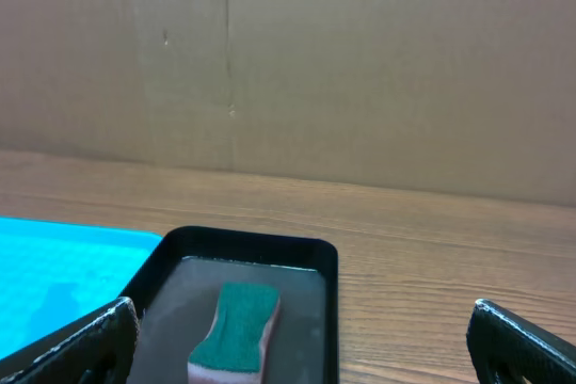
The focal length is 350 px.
The camera's distance to the green sponge comes out to 26.3 centimeters.
To line the gripper up with the green sponge, it should move 5.7 centimeters to the left and 15.0 centimeters down.
